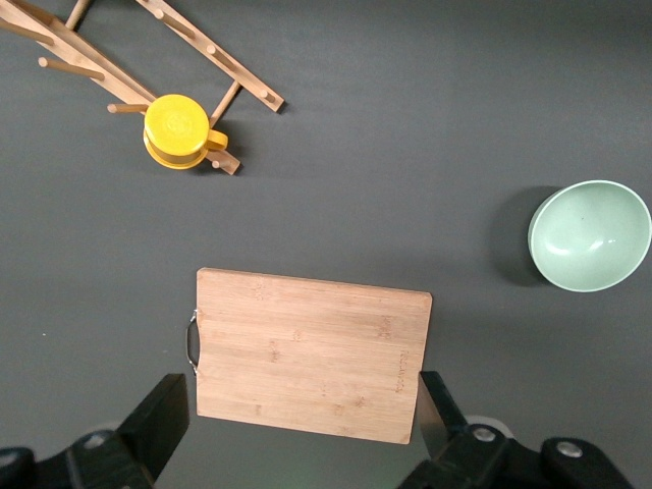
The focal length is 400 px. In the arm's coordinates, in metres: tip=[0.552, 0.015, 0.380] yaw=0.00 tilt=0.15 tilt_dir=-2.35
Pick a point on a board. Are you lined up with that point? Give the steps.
Board: pixel (305, 352)
Where the gripper would land: (351, 239)
Error right in the picture ≈ -0.068 m
Error up in the picture ≈ -0.164 m
Picture right, in the arm's axes = (cos(yaw), sin(yaw)) = (cos(0.00), sin(0.00)) = (1.000, 0.000)
Picture up, in the arm's axes = (-sin(yaw), cos(yaw)) = (0.000, 1.000)
Move = error right * picture right + error up * picture up = -0.068 * (1.000, 0.000) + (-0.164) * (0.000, 1.000) = (-0.068, -0.164) m
Goal = tip + move = (0.552, 0.015) + (-0.068, -0.164) = (0.484, -0.149) m
Length of the move = sqrt((-0.068)^2 + (-0.164)^2) = 0.178 m
Lined up (within 0.02 m)? 0.178 >= 0.02, so no
